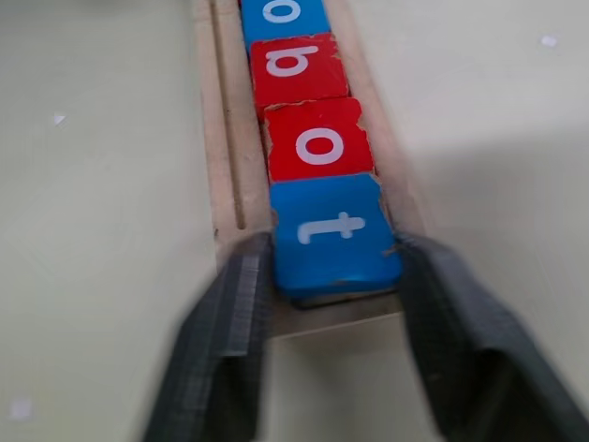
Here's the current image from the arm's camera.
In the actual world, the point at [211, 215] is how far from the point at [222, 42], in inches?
Roughly 3 inches
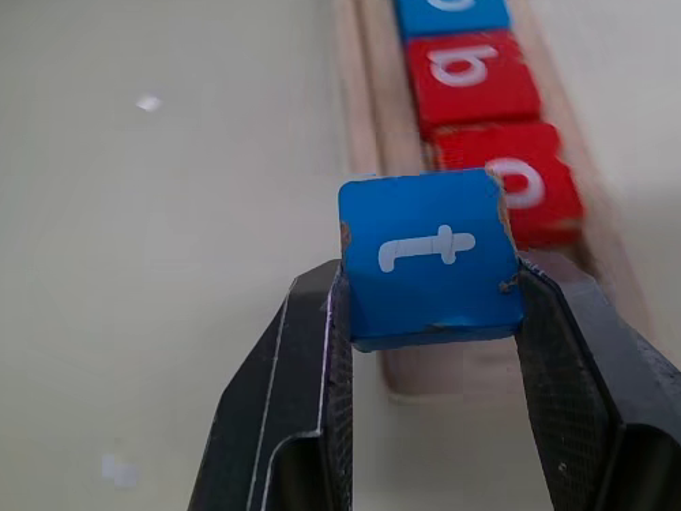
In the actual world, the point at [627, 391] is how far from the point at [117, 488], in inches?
Roughly 4 inches
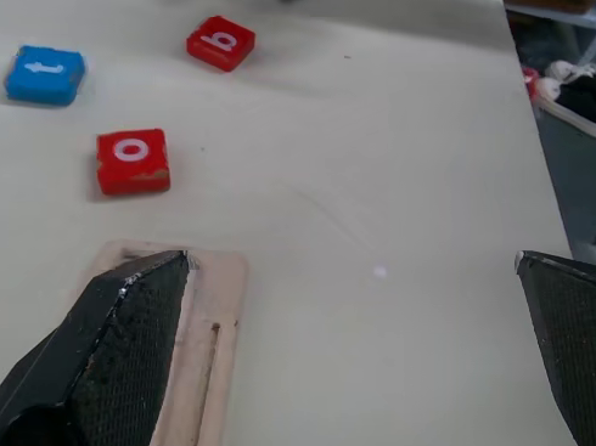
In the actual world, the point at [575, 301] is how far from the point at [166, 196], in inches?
Roughly 7 inches
